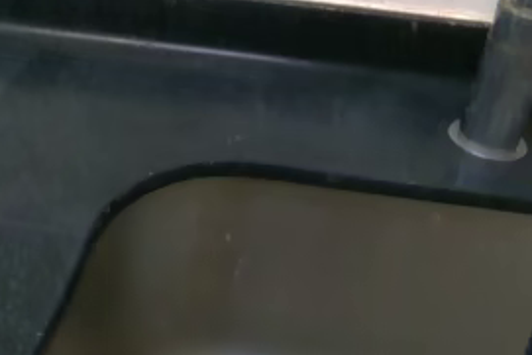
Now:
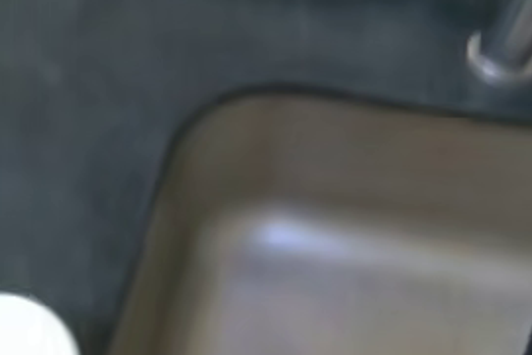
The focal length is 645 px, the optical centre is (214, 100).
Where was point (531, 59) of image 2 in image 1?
[519, 142]
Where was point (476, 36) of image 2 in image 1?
[454, 121]
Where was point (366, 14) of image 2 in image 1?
[330, 101]
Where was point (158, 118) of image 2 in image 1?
[85, 194]
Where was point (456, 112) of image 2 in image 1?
[446, 192]
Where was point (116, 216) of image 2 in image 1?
[18, 302]
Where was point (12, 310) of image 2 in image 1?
out of view
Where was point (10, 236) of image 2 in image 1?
out of view
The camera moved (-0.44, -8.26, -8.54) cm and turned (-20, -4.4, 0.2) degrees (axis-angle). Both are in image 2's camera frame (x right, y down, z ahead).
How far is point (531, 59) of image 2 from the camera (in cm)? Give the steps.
Same point in image 1: (519, 142)
Lens distortion: small
With the camera's turn undone = (519, 142) rotated by (20, 4.4, -0.2) degrees = (596, -93)
Disparity in y = -93 − 59 = -152 px
Pixels from centre = -93 − 100 = -193 px
Depth = (focal length × move down − pixels from centre × move ahead) ÷ disparity = (645 × (-8.26) − (-193) × (-8.54)) ÷ (-152) = (-5327.7 − 1648.22) ÷ (-152) = -6975.92 ÷ (-152) = 45.9 cm
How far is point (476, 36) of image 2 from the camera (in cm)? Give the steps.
Same point in image 1: (454, 121)
Lens distortion: small
With the camera's turn undone = (454, 121) rotated by (20, 4.4, -0.2) degrees = (527, -116)
Disparity in y = -116 − 36 = -152 px
Pixels from centre = -116 − 100 = -216 px
Depth = (focal length × move down − pixels from centre × move ahead) ÷ disparity = (645 × (-8.26) − (-216) × (-8.54)) ÷ (-152) = (-5327.7 − 1844.64) ÷ (-152) = -7172.34 ÷ (-152) = 47.2 cm
